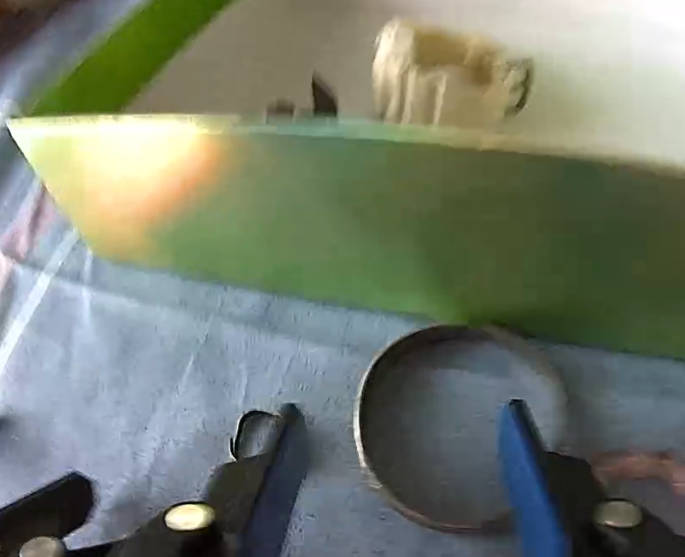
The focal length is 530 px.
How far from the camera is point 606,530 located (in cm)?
6.7

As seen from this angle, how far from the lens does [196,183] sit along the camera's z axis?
0.455ft

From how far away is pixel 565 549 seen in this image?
0.066m

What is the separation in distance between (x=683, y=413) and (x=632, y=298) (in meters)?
0.043

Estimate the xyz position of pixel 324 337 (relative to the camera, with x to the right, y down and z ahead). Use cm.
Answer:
(-0.6, 1.9, 16.6)

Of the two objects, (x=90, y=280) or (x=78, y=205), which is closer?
(x=78, y=205)

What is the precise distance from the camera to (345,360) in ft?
0.525

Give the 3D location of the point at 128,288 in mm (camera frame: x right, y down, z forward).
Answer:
(-85, 4, 196)

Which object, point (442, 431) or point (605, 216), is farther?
point (442, 431)

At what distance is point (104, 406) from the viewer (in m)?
0.166

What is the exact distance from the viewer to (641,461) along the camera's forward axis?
4.75 inches

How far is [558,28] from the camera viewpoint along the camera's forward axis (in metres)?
0.244

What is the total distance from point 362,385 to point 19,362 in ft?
0.474

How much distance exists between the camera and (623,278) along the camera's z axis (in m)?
0.114

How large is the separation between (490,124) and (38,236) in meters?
0.216

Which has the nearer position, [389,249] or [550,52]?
[389,249]

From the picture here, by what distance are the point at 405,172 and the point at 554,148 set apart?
32mm
